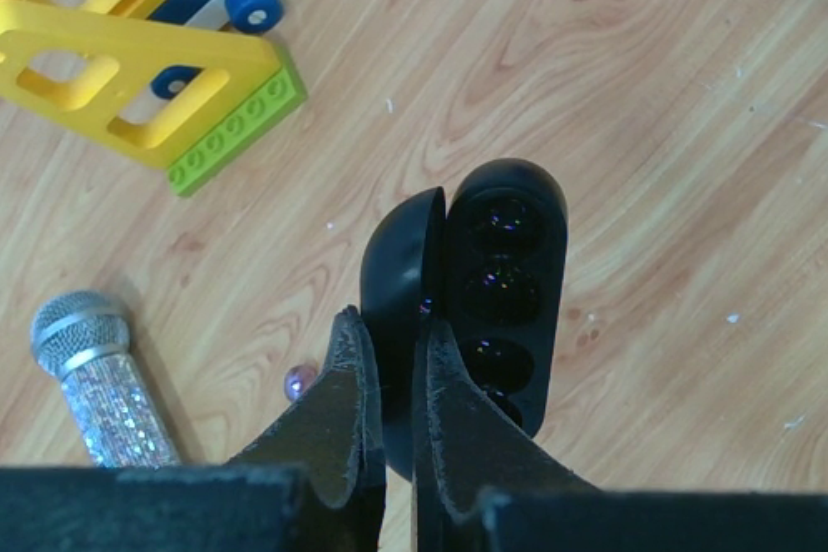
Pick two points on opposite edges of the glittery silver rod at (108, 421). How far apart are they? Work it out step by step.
Actual size ≈ 3.7 cm
Edges: (82, 433), (151, 404)
Apparent size = √((151 - 82)² + (433 - 404)²) = 75 px
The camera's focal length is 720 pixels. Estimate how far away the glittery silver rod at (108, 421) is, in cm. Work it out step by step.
Depth = focal length × actual size / apparent size = 720 × 3.7 / 75 = 35.5 cm
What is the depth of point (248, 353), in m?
0.37
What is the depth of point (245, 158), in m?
0.38
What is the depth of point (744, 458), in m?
0.25
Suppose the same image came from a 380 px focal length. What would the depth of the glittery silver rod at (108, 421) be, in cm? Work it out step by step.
Depth = focal length × actual size / apparent size = 380 × 3.7 / 75 = 18.7 cm
